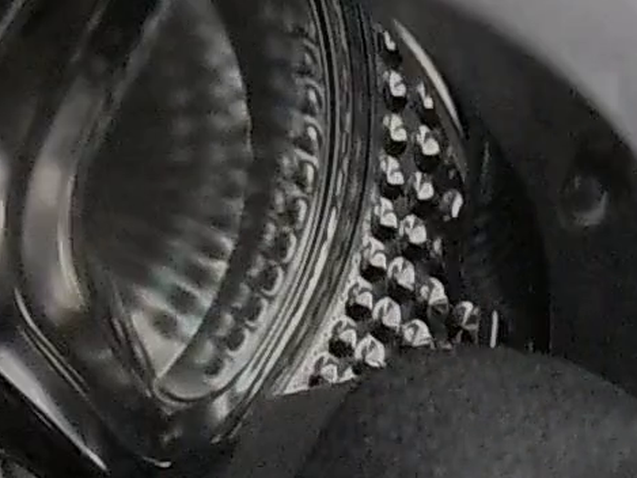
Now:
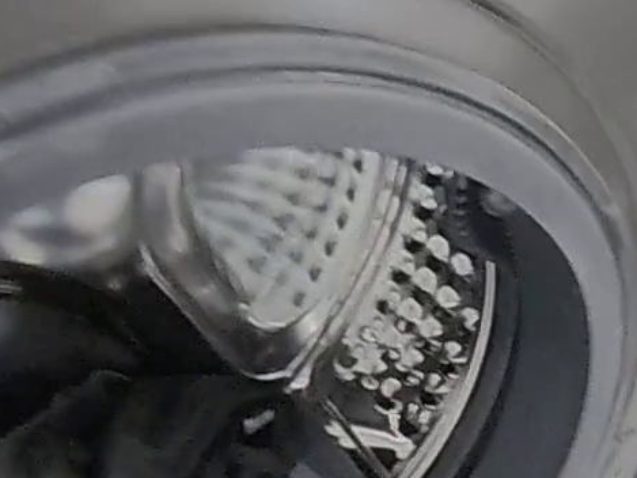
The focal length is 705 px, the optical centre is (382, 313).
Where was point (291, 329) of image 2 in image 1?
[203, 406]
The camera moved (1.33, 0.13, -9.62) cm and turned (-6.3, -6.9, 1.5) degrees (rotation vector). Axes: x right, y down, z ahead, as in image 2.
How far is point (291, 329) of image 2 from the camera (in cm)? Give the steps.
Same point in image 1: (203, 406)
Lens distortion: small
Corrected for the turn = (203, 406) rotated by (6.3, 6.9, -1.5) degrees = (294, 330)
Disparity in x = 294 - 291 = 3 px, too small to triangulate
Estimated depth ~ 55.3 cm
